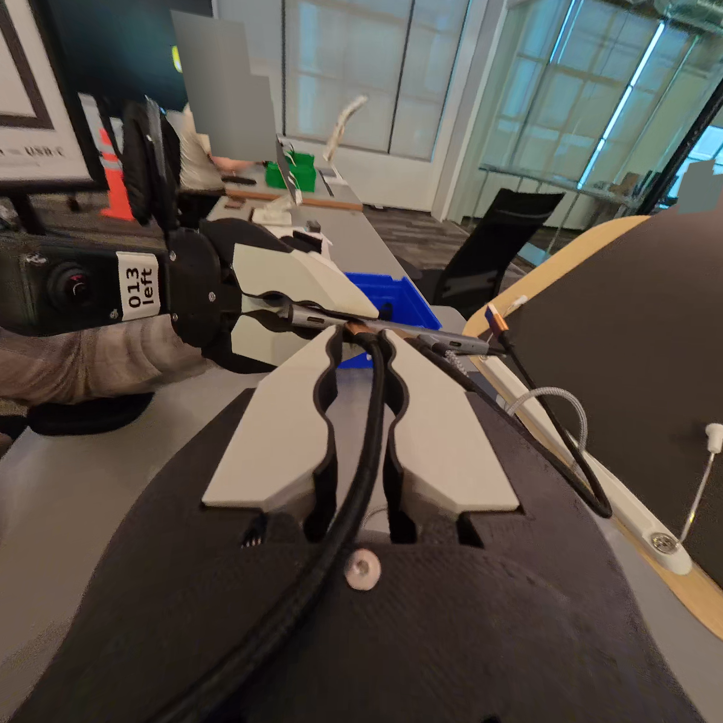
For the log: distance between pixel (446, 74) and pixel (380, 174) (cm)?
About 145.5 cm, straight-line.
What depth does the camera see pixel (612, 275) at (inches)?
Looks like 12.1 in.
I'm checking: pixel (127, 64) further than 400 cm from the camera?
No.
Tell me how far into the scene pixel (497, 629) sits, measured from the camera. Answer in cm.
That's 4.3 cm.
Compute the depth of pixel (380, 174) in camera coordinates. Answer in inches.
About 185.2 in.
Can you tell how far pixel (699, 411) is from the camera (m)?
That's 0.221 m.
